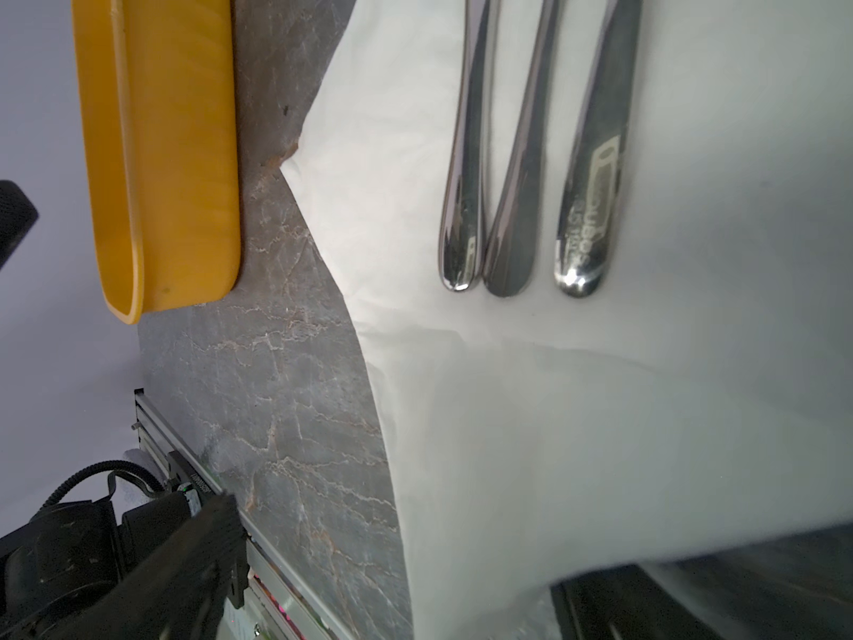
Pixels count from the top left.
### If the photo were rotated a quarter turn counterclockwise, would the thin white paper napkin at pixel (669, 416) end up nearer the top or bottom?
top

### Does dragging the thin white paper napkin at pixel (669, 416) leftward take it away from the middle of the image?
no

